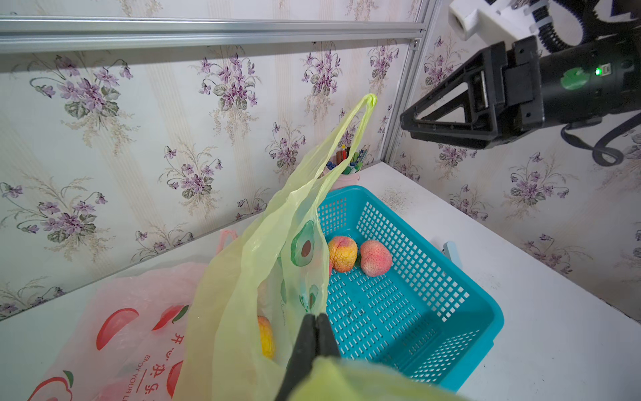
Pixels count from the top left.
(1) Along the viewing direction, how far away is point (265, 74)?
Solution: Roughly 47.3 cm from the viewpoint.
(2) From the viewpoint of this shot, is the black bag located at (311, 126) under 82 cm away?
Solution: There isn't a black bag in this view.
(3) Depth of point (181, 208) from the viewer?
Solution: I'd say 49.1 cm.
